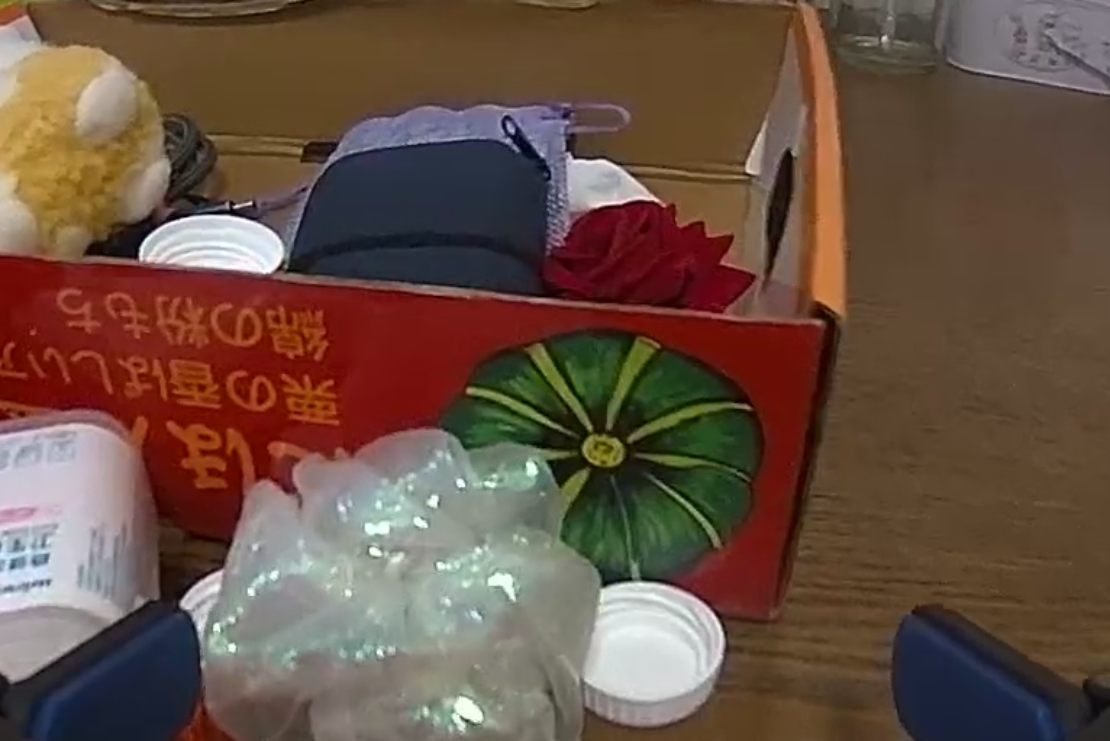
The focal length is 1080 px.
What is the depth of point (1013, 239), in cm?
36.7
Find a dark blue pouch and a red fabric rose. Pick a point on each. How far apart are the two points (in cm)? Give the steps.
Dark blue pouch: pixel (420, 210), depth ≈ 28.7 cm
Red fabric rose: pixel (645, 254), depth ≈ 27.7 cm
Offset across the image ≈ 6.1 cm
Depth offset = 28.7 - 27.7 = 1.0 cm
Distance = √(offset across the image² + depth offset²) = √(6.1² + 1.0²) = 6.2 cm
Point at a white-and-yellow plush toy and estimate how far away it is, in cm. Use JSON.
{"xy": [29, 160], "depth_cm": 28.2}
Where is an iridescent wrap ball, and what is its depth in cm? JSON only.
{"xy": [406, 631], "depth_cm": 15.0}
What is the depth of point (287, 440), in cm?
20.7
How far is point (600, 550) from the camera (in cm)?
20.6
